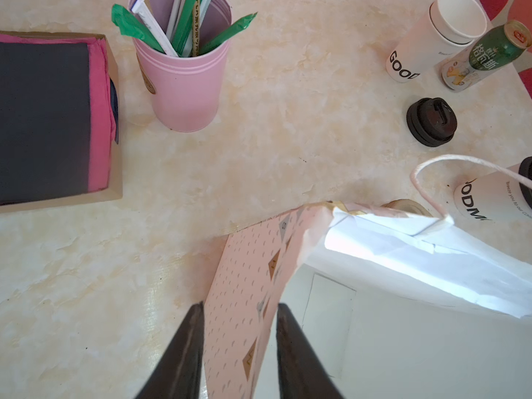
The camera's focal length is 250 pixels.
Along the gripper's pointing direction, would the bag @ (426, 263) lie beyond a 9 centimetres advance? no
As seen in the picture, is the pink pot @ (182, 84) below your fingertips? no
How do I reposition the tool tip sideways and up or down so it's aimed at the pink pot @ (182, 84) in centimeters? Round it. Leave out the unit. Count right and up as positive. (-6, 5)
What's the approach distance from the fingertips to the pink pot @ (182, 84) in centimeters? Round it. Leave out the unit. 23
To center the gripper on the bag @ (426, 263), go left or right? right
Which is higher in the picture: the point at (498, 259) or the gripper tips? the point at (498, 259)
